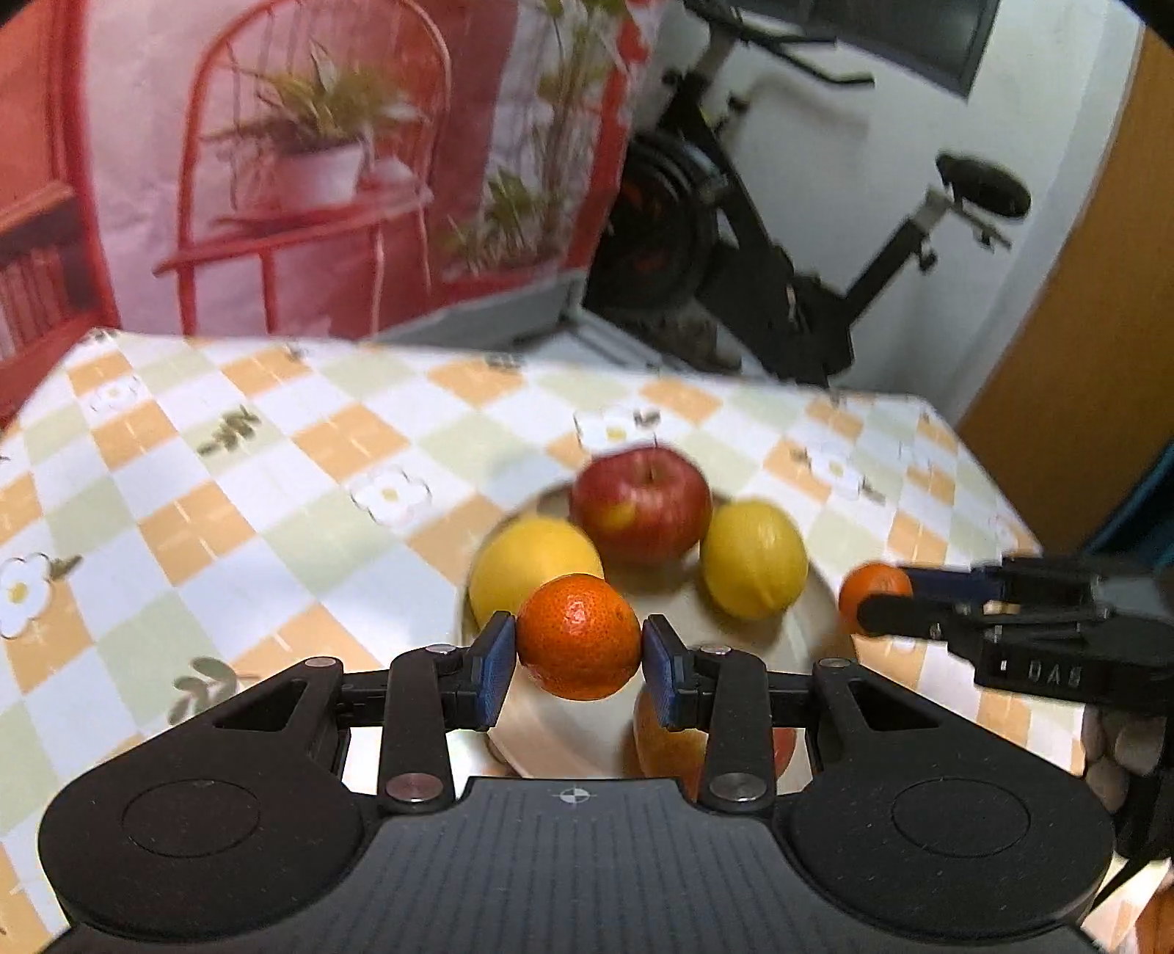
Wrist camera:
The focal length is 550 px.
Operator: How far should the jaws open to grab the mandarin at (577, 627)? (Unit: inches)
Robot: Approx. 1.4 inches
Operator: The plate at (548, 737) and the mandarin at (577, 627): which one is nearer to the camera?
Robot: The mandarin
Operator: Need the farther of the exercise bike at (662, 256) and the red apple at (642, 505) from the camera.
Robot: The exercise bike
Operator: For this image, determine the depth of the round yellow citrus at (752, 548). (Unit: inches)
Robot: Approx. 9.7 inches
